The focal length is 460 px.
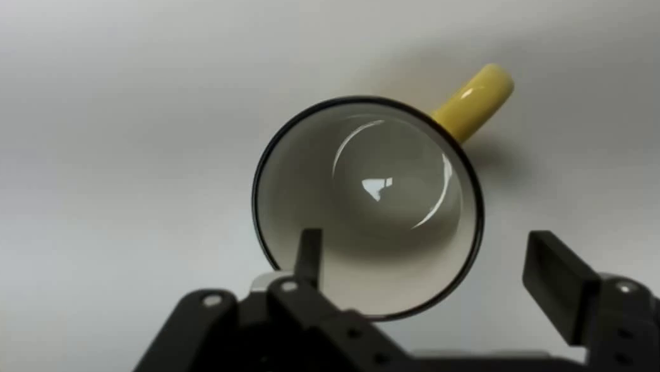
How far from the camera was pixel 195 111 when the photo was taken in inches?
11.54

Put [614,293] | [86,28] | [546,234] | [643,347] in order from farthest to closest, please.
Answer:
[86,28] → [546,234] → [614,293] → [643,347]

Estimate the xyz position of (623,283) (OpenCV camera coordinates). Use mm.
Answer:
(77, 26, 119)

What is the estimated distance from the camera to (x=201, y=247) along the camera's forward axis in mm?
315

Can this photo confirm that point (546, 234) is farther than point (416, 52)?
No

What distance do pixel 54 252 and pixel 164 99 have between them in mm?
157

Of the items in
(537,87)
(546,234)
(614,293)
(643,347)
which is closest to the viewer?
(643,347)

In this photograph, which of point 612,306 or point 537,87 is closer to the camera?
point 612,306

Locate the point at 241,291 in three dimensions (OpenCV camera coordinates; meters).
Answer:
(-0.060, 0.071, 0.313)

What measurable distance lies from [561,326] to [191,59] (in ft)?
0.80

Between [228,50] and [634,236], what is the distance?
0.25 metres

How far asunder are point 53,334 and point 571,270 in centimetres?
39.1

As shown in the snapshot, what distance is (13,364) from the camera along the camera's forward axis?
15.57 inches

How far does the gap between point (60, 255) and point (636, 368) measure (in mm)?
374

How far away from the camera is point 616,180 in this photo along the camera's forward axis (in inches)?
9.19

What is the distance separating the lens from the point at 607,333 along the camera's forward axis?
0.09 meters

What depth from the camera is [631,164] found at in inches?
9.04

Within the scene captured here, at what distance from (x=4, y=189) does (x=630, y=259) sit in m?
0.42

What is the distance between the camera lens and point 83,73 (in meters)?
0.31

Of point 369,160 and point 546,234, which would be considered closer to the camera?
point 546,234

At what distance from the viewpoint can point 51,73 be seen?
31.7cm

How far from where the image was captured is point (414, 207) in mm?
242

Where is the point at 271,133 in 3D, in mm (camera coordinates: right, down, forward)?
(-35, -32, 282)
